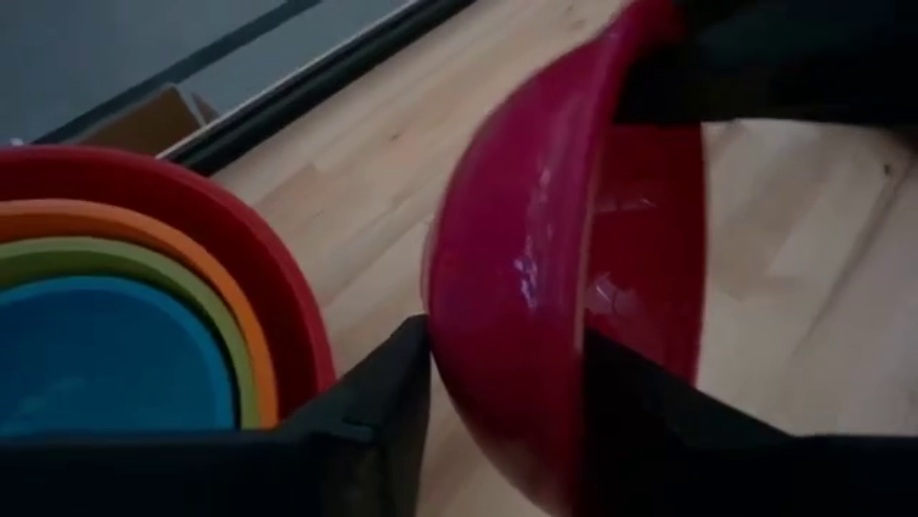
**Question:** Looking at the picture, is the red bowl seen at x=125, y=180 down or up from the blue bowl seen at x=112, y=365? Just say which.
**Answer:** up

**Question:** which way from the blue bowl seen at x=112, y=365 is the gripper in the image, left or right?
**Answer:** right

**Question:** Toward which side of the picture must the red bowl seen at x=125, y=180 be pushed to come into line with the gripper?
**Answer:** right

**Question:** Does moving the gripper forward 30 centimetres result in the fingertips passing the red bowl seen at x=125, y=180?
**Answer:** yes

